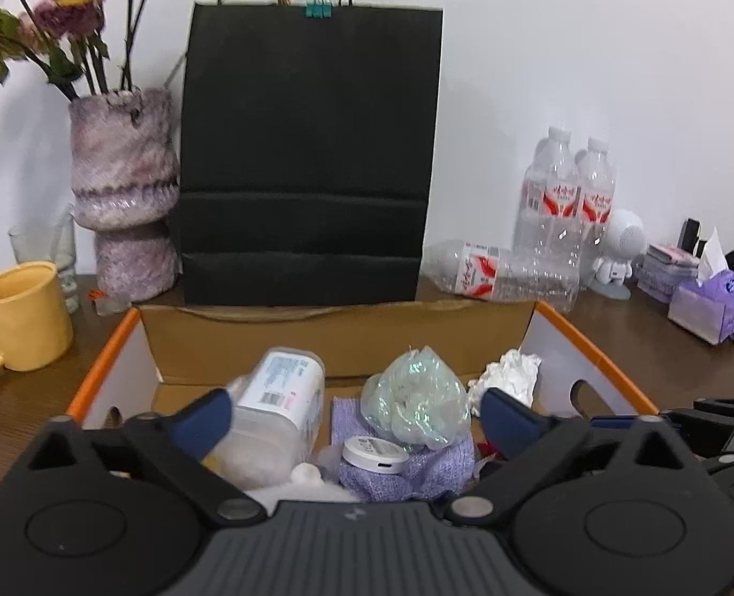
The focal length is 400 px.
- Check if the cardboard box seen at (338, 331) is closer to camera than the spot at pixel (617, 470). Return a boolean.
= False
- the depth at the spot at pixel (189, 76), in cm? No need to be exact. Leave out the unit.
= 31
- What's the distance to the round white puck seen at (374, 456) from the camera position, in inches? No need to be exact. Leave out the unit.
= 9
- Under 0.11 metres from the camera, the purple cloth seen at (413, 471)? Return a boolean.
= False
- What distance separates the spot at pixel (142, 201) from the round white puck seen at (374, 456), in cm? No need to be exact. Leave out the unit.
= 34
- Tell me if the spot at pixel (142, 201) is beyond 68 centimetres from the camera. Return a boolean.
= False
